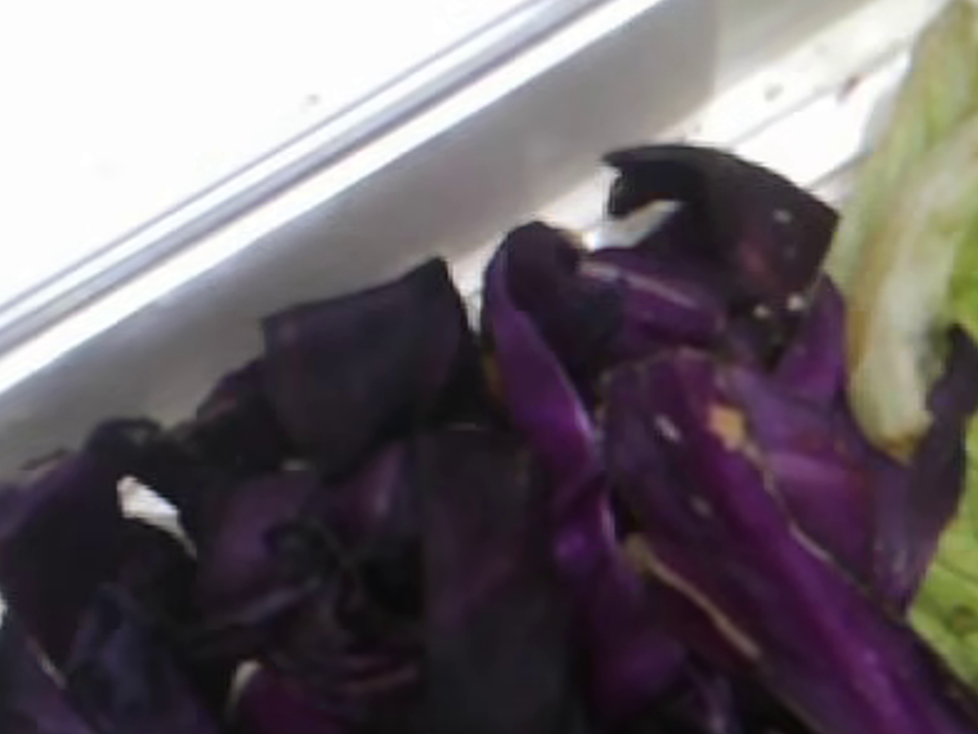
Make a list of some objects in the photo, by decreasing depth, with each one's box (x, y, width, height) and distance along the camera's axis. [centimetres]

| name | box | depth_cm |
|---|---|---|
| purple cabbage piece | [605, 144, 231, 184] | 12.2 |
| purple cabbage piece | [184, 259, 301, 214] | 11.7 |
| purple cabbage piece | [485, 234, 197, 483] | 11.5 |

